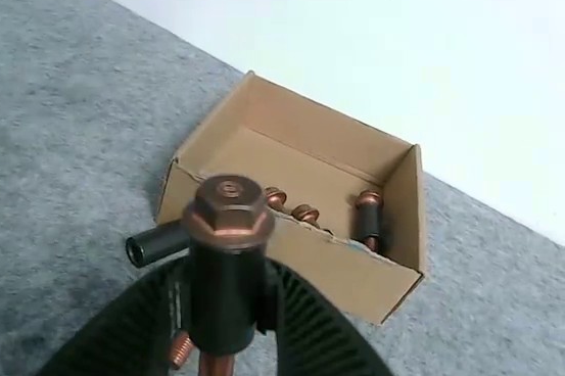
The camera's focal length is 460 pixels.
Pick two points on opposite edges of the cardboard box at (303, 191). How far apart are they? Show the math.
Physical size ≈ 15.1 cm
Endpoints: (189, 137), (424, 248)
Size in pixels = √((424 - 189)² + (248 - 137)²) = 260 px
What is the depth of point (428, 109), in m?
0.429
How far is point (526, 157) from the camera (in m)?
0.409
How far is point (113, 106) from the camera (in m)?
0.365
